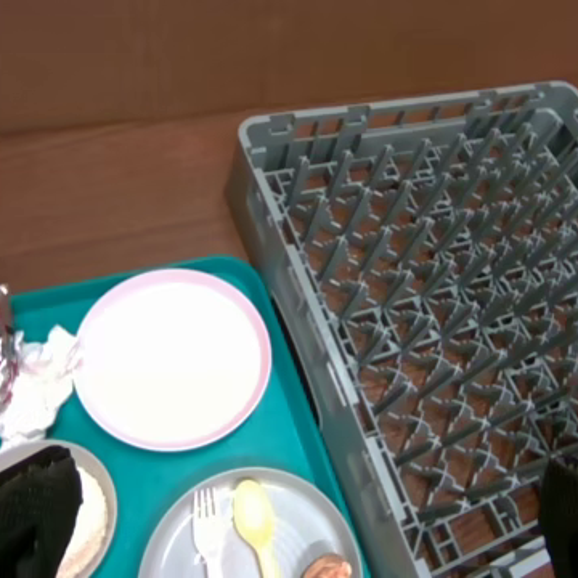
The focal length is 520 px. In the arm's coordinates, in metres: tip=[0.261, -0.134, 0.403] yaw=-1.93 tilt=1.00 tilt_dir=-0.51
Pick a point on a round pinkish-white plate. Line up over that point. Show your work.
Round pinkish-white plate: at (172, 376)
Going straight down, the gripper lands at: (199, 564)
Offset right in the picture ≈ -0.044 m
Offset up in the picture ≈ 0.162 m
Picture right, in the arm's axes = (cos(yaw), sin(yaw)) = (cos(-1.93), sin(-1.93)) = (-0.352, -0.936)
Picture up, in the arm's axes = (-sin(yaw), cos(yaw)) = (0.936, -0.352)
Move = offset right * picture right + offset up * picture up = -0.044 * (-0.352, -0.936) + 0.162 * (0.936, -0.352) = (0.167, -0.016) m
New position = tip + move = (0.261, -0.134) + (0.167, -0.016) = (0.428, -0.150) m
Distance to move = sqrt(0.167^2 + (-0.016)^2) = 0.168 m
Lined up before moving (within 0.02 m)? 0.168 >= 0.02, so no
